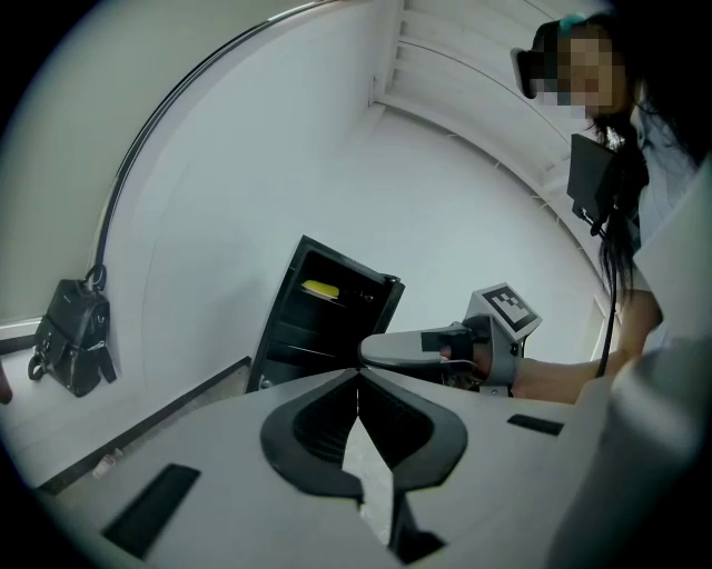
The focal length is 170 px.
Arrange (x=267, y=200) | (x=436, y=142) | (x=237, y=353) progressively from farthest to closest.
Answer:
(x=436, y=142) > (x=237, y=353) > (x=267, y=200)

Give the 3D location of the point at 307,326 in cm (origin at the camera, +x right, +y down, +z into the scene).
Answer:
(-25.3, 21.4, 82.5)

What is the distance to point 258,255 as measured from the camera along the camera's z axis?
879 millimetres

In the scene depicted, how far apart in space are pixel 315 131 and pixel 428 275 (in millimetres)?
1285

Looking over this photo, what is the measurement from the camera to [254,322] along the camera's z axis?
1.106m

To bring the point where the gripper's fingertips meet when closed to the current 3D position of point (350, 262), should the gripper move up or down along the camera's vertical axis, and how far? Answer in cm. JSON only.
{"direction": "up", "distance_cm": 12.8}

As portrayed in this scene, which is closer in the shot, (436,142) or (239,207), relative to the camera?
(239,207)

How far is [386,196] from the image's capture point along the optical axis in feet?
4.165

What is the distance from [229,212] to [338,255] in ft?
1.613

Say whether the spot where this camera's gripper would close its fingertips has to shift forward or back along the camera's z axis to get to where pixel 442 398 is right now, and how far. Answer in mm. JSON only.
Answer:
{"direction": "back", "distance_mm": 44}

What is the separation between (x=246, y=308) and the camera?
962mm

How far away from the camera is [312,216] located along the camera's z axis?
1254 mm

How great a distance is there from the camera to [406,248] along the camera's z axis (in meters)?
1.277

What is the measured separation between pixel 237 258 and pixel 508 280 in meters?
2.125

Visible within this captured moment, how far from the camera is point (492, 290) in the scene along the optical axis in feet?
0.511

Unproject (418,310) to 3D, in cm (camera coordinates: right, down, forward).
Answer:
(49.7, 21.2, 130.5)

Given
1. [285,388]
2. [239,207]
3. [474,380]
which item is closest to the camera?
[285,388]

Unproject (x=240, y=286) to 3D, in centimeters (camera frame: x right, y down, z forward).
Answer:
(-65.3, 1.0, 83.4)

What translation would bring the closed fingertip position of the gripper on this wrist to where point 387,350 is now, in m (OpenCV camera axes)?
(0.021, 0.010, 0.043)

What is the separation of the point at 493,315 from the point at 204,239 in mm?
806

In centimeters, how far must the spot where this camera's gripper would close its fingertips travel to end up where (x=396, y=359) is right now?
4.8

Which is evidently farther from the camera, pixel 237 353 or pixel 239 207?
pixel 237 353

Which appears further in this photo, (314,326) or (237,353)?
(237,353)

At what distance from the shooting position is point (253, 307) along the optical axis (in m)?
1.026

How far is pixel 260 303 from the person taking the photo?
110.6 cm

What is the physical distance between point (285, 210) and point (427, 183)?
1.178 m

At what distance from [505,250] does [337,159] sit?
1.759 metres
